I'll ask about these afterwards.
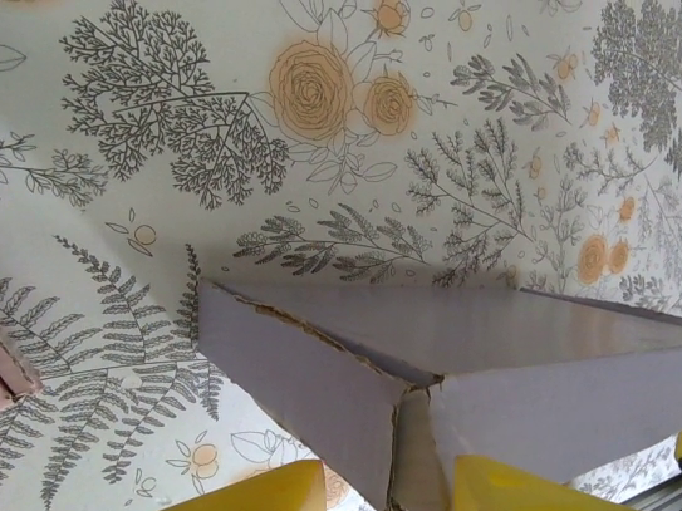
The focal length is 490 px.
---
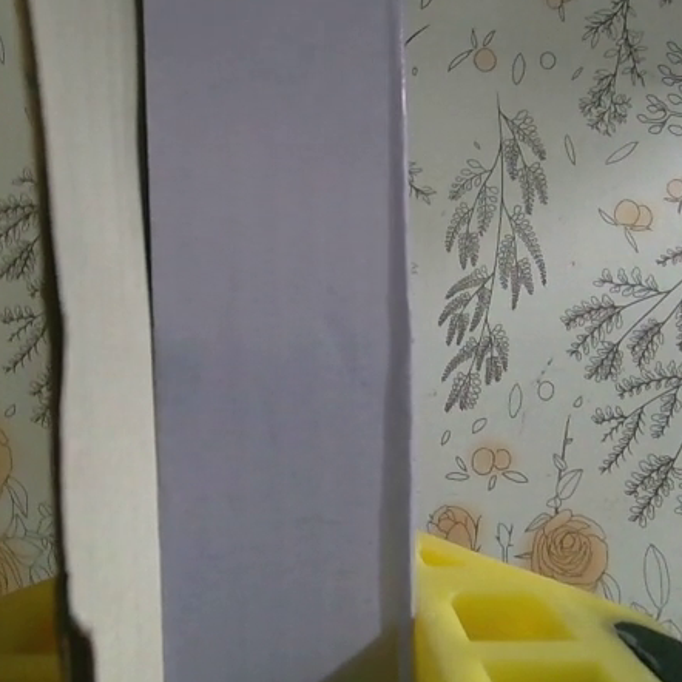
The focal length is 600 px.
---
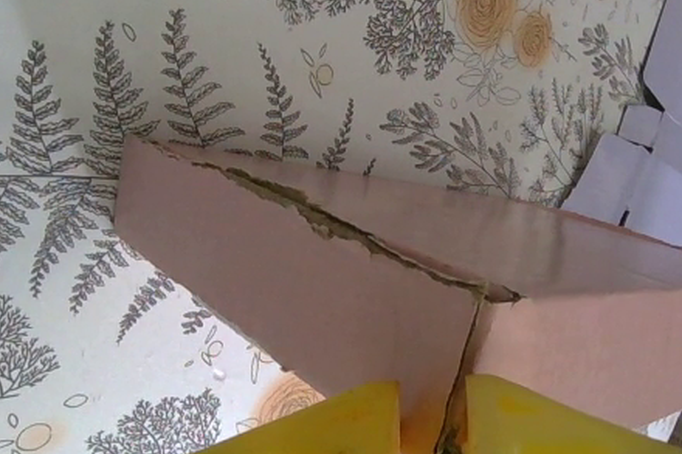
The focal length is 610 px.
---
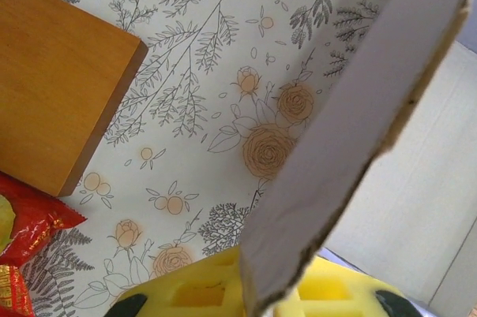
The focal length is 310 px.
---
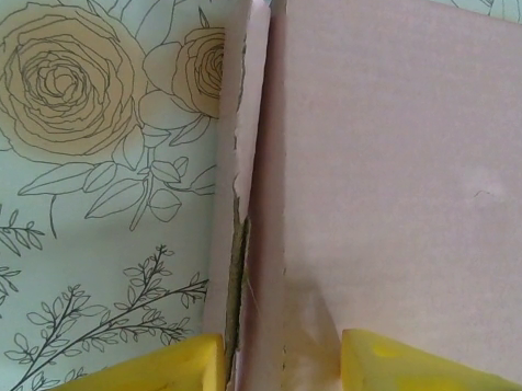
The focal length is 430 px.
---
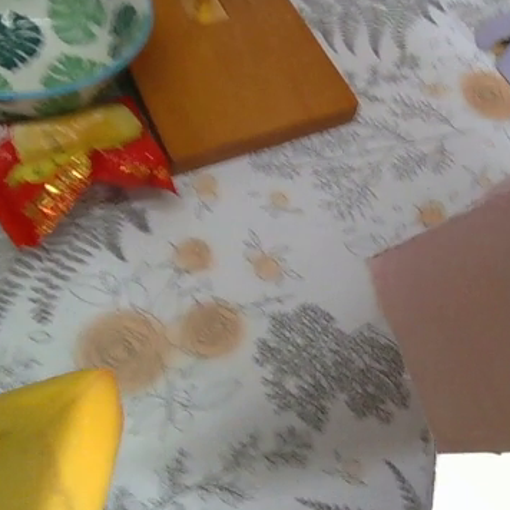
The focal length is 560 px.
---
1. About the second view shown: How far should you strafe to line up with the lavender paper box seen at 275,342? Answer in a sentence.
Compared with the fingertips, the lavender paper box seen at 275,342 sits off to the side by 0.2 cm to the left.
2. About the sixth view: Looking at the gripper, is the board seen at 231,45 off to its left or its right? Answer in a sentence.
Relative to the end effector, the board seen at 231,45 falls on the left.
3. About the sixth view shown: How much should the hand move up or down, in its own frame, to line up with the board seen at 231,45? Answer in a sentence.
Viewed through the wrist-mounted camera, the board seen at 231,45 is displaced vertically from the gripper's boresight by 0.1 cm up.
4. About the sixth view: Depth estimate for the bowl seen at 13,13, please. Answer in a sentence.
The camera sees the bowl seen at 13,13 at a depth of 32.2 cm.
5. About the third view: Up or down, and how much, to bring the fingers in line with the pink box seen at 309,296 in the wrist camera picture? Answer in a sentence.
In the tool frame, the up-or-down offset from the tool line to the pink box seen at 309,296 is 0.5 cm up.
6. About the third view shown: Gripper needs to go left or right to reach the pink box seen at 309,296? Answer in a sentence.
Relative to my fingers, the pink box seen at 309,296 is on my left.
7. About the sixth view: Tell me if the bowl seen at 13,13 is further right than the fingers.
No
